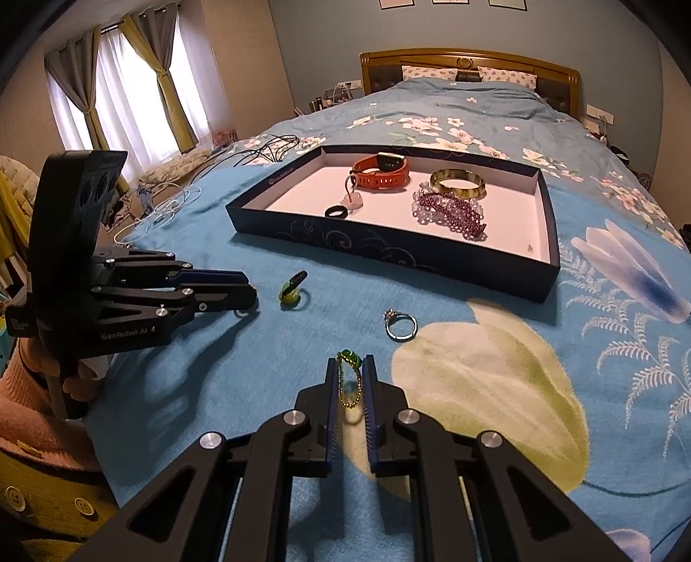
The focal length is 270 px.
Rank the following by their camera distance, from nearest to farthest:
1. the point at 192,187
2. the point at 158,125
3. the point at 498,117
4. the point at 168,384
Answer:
1. the point at 168,384
2. the point at 192,187
3. the point at 498,117
4. the point at 158,125

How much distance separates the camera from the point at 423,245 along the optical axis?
168 mm

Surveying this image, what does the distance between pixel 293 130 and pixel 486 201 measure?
44.37 inches

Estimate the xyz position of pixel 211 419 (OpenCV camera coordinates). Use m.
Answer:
(-0.078, 0.079, 0.128)

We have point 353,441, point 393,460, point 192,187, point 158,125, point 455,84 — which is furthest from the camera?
point 158,125

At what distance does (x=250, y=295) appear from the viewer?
0.177 m

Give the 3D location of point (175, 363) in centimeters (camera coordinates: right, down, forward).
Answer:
(-12.4, 5.7, 16.2)

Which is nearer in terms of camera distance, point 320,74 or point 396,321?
point 396,321

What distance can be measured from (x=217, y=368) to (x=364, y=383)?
0.345ft

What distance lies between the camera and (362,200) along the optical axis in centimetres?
26.5

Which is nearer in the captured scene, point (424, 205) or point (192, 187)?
point (424, 205)

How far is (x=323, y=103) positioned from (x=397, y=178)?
8.122 ft

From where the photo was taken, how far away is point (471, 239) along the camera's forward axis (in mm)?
200

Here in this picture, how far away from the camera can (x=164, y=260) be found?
6.98 inches

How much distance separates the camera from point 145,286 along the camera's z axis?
164mm

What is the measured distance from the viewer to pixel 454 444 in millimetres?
67

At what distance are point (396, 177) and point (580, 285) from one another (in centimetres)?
20.7

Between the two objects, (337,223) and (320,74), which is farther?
(320,74)

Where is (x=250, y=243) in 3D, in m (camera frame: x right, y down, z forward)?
(-0.093, -0.037, 0.254)

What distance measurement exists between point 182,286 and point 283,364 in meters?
0.086

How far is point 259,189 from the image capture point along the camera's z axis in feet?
0.968

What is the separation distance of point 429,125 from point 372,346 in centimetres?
75.6

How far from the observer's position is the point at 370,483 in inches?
3.70
